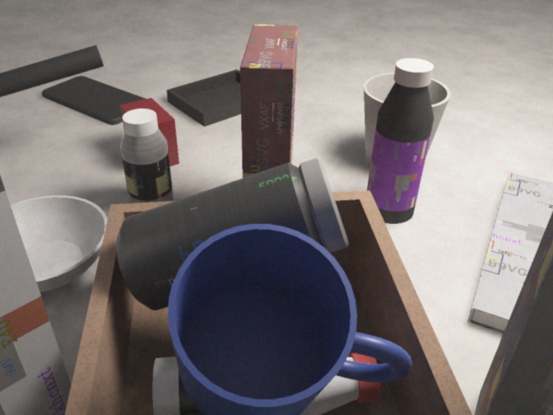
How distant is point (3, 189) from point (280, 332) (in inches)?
6.81

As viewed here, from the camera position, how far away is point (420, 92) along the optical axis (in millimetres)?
446

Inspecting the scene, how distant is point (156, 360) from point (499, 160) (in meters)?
0.453

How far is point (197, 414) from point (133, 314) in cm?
12.2

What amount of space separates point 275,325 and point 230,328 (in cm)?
2.7

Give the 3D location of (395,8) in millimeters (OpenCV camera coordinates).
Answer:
(235, -393, 1072)

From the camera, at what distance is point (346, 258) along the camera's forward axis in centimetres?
45.0

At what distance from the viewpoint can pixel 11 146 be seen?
61.8cm

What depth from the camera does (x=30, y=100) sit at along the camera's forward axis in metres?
0.718

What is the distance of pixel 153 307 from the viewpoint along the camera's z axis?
0.340 meters

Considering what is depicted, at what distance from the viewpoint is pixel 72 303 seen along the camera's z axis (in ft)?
1.384

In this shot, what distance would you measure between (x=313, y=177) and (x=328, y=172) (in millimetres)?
268

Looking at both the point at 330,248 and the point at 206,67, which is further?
the point at 206,67

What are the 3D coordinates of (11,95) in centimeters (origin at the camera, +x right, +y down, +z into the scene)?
(-36.5, -15.3, 72.7)

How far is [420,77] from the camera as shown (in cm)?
43.6

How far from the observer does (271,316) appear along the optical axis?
329 mm

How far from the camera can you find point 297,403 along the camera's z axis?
0.784 feet

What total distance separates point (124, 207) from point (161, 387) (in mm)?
144

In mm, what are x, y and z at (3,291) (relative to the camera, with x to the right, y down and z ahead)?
(-138, 43, 267)
